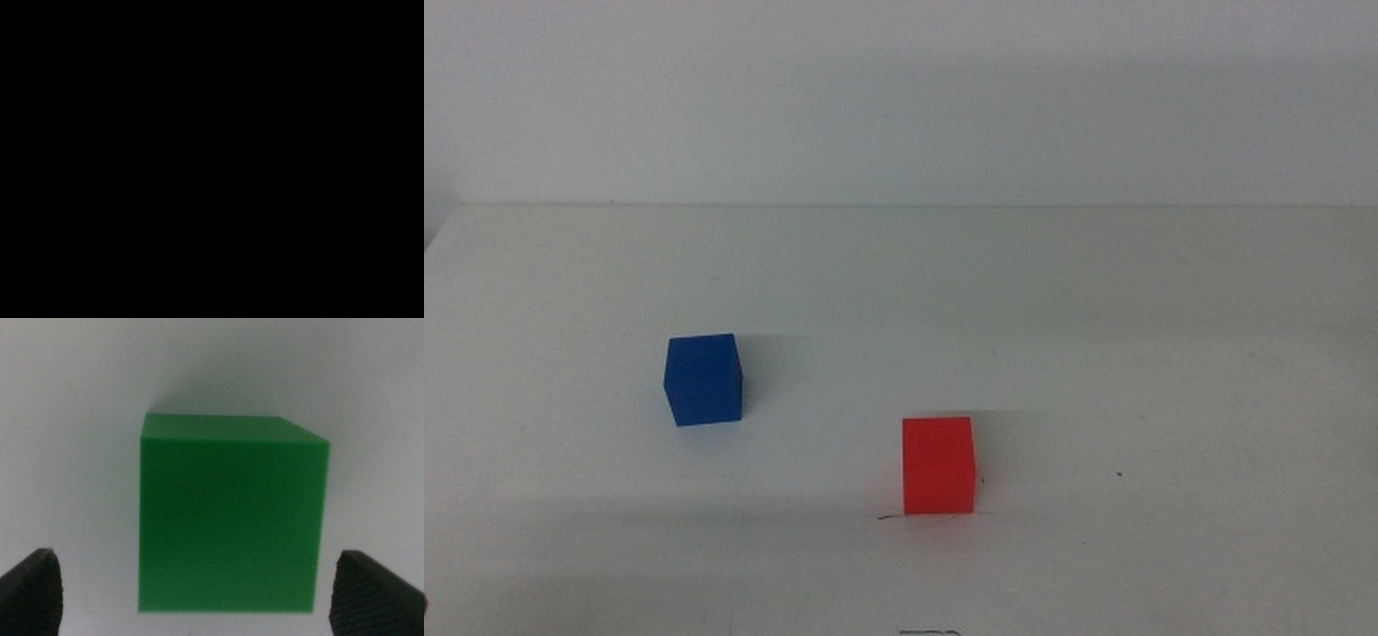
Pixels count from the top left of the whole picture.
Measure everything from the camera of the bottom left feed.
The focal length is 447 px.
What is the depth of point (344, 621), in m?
0.112
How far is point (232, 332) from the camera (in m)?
0.152
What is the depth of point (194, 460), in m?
0.112
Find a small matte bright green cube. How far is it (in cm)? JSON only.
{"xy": [229, 514], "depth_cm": 11.6}
